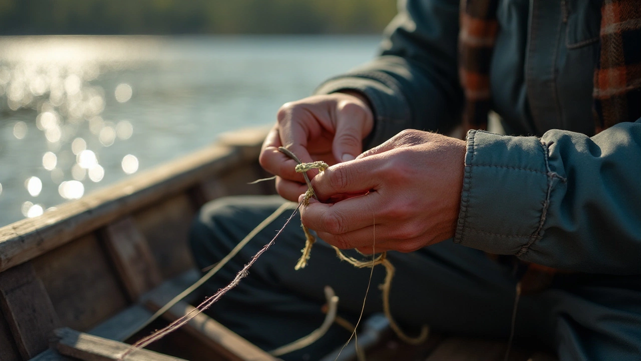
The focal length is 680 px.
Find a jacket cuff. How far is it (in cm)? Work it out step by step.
Pixel: (504, 193)
Endpoints: (496, 252), (512, 137)
Apparent span = √((512 - 496)² + (252 - 137)²) = 116 px
Actual span ≈ 9.3 cm
Depth = focal length × actual span / apparent span = 680 × 9.3 / 116 = 54.5 cm
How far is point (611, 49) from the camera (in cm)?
61.2
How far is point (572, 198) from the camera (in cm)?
54.7
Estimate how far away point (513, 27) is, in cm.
72.6
